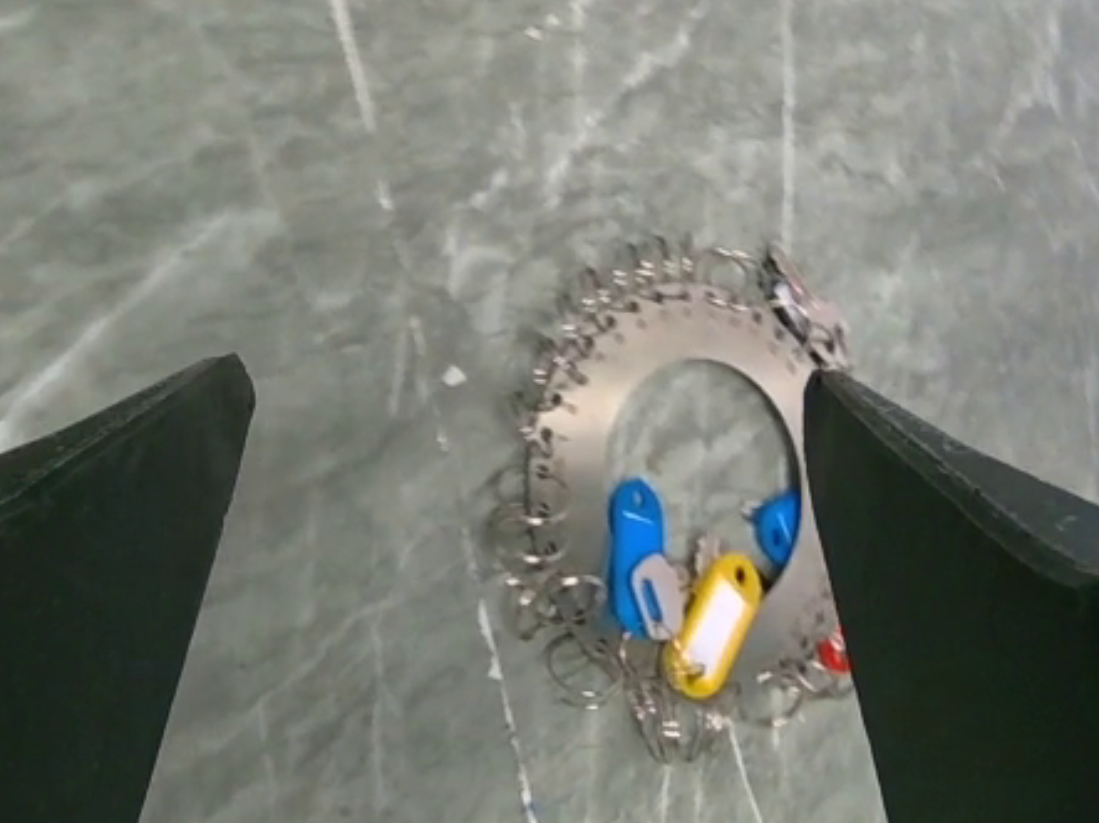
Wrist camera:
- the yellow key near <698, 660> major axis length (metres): 0.051
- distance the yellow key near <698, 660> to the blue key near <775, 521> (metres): 0.062
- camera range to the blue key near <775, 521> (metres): 0.345
